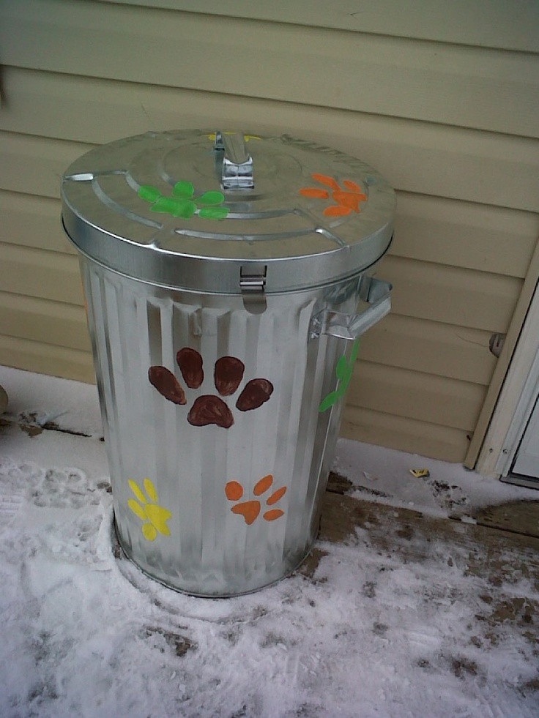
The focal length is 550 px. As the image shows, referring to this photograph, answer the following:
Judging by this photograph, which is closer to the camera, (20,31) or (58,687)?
(58,687)

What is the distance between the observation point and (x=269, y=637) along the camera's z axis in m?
1.24

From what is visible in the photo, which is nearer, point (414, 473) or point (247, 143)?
point (247, 143)

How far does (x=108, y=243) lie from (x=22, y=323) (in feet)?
3.83

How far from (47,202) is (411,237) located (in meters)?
1.06

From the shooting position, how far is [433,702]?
1.15 metres

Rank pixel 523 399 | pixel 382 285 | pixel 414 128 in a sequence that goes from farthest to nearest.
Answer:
1. pixel 523 399
2. pixel 414 128
3. pixel 382 285

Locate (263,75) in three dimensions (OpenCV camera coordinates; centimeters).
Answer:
(-1, -68, 132)

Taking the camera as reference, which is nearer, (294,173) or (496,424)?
(294,173)

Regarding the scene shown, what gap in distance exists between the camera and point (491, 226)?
1.39 metres

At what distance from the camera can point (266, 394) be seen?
0.99 meters

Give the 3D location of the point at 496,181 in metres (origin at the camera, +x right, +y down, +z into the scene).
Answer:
(0.55, -0.43, 1.33)

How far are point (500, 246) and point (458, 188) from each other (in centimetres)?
19

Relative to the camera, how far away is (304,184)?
3.34 feet

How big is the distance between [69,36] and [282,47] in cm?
54

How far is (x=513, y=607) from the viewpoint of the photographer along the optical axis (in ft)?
4.41

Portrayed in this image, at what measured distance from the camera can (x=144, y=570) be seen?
135cm

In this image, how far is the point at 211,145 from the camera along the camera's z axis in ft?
3.80

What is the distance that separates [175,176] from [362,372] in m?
0.91

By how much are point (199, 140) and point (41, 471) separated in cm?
104

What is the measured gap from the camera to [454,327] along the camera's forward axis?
1.55m

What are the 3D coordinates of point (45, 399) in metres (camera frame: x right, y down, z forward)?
(-0.76, 0.14, 1.86)

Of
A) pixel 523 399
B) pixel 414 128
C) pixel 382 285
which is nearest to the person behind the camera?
pixel 382 285
